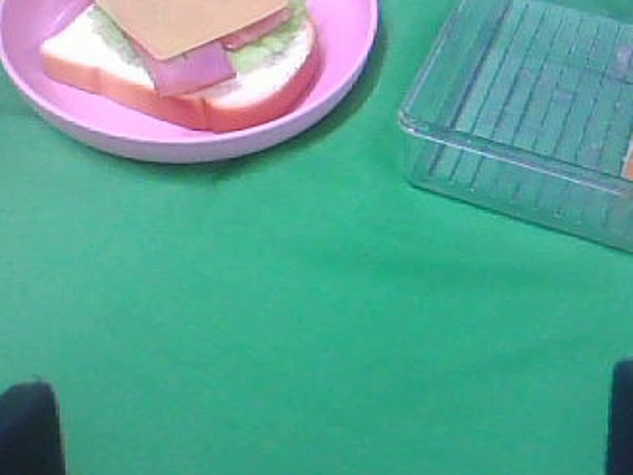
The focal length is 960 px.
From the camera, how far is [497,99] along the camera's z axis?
0.51 m

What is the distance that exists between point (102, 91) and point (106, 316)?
13.8 centimetres

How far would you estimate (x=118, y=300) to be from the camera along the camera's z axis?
1.421 feet

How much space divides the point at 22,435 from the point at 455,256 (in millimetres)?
356

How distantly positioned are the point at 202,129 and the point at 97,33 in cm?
7.9

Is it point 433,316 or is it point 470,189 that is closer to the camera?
point 433,316

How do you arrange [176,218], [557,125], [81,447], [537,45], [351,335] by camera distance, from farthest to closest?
[537,45]
[557,125]
[176,218]
[351,335]
[81,447]

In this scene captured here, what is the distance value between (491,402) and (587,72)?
0.719ft

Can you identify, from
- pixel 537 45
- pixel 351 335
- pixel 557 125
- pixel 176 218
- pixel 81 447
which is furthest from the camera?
pixel 537 45

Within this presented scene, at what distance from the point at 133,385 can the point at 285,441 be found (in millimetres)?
69

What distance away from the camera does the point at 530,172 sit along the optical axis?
1.435 ft

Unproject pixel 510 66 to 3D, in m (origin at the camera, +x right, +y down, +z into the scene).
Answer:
(0.108, -0.095, 0.532)

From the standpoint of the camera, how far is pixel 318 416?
0.40 meters

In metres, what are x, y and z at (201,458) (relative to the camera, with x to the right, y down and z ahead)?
(-0.046, 0.087, 0.386)

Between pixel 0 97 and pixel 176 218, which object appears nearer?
pixel 176 218

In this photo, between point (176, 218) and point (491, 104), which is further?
point (491, 104)

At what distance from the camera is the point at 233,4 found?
0.51m

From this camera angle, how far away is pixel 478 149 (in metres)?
0.44

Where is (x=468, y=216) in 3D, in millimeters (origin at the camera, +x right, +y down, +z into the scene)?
(73, -10, 463)

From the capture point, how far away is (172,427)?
395mm

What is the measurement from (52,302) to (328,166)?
0.486 ft

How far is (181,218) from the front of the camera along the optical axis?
18.19 inches

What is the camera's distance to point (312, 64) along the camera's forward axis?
50.9 centimetres
